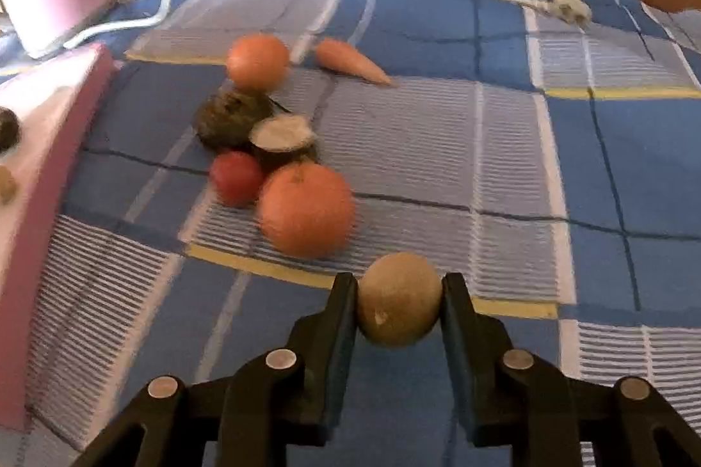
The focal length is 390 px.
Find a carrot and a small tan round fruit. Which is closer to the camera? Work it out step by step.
Carrot: pixel (351, 59), depth: about 24.2 cm
Small tan round fruit: pixel (401, 296), depth: about 10.0 cm
Depths: 10.0 < 24.2
Closer to the camera: small tan round fruit
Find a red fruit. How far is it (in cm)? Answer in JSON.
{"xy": [235, 178], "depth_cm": 16.4}
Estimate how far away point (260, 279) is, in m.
0.150
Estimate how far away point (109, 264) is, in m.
0.146
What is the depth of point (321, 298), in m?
0.145
